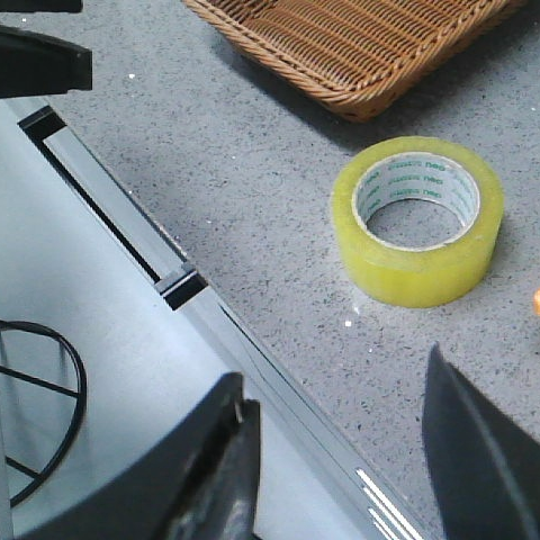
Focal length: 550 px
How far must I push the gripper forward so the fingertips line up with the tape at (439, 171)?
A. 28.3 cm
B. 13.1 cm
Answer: A
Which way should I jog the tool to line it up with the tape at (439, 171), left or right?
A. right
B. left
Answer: A
